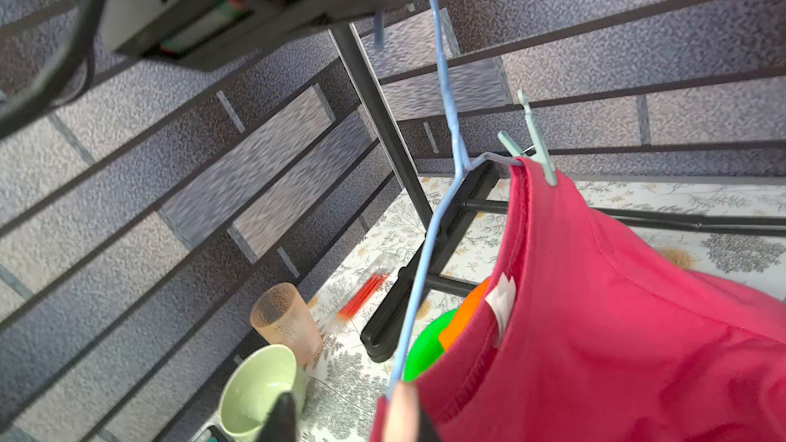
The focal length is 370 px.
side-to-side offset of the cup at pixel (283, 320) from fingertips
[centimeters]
For the cup at pixel (283, 320): 8.3 centimeters left.
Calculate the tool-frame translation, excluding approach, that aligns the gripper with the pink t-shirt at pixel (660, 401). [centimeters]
The alignment correction needed for the pink t-shirt at pixel (660, 401) in the end effector's frame is 21.8 centimeters right and 14.3 centimeters down.
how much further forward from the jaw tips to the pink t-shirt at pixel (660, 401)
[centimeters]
11.1 centimeters more.
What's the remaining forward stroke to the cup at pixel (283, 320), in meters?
0.322 meters.
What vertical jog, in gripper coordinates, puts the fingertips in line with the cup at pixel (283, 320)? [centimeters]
The gripper's vertical error to the cup at pixel (283, 320), expressed in its own frame, is 27.5 centimeters down.
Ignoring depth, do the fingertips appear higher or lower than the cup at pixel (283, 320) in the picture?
The fingertips are lower in the picture.
